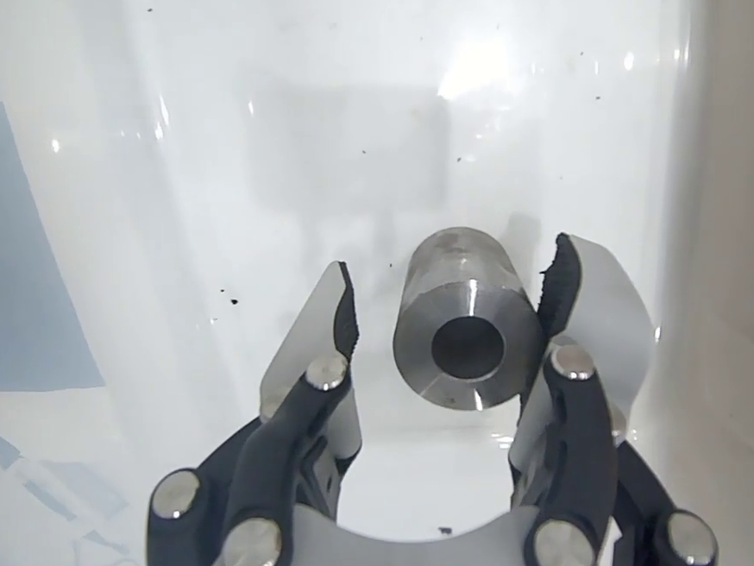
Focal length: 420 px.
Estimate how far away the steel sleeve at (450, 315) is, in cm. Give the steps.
Actual size ≈ 3.5 cm
Opposite edges: (400, 306), (542, 334)
Size in the image = √((542 − 400)² + (334 − 306)²) = 145 px
Distance = focal length × actual size / size in the image = 420 × 3.5 / 145 = 10.1 cm
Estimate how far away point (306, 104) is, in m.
0.13
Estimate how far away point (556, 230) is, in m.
0.14
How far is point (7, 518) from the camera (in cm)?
20.8
